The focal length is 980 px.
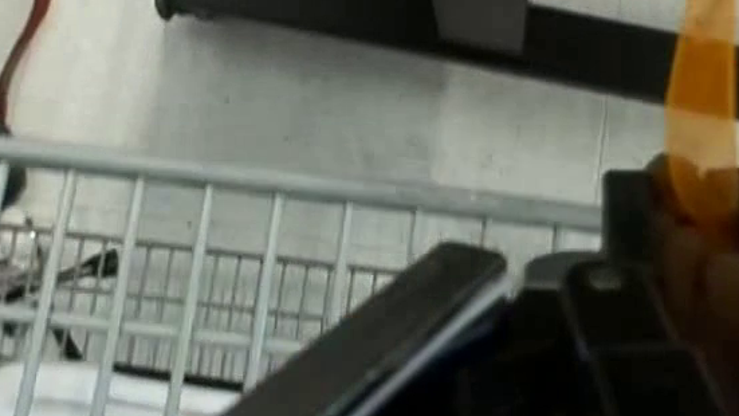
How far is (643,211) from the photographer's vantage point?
15.0 cm

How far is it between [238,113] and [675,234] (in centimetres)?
88.0

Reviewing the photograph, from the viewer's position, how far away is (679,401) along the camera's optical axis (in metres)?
0.094

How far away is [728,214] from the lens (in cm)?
14.9

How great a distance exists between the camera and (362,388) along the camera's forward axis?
0.107m

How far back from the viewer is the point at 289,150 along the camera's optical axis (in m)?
0.986

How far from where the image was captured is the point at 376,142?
0.976m

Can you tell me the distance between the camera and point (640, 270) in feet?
0.421

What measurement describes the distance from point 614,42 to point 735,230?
767 millimetres

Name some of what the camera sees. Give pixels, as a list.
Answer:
- brown bear (715,297)

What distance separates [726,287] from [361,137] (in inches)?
33.32

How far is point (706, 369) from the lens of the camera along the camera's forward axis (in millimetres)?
98

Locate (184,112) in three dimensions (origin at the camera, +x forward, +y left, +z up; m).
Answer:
(1.006, 0.179, 0.096)

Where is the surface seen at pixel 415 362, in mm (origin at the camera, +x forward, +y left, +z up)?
(112, -5, -17)
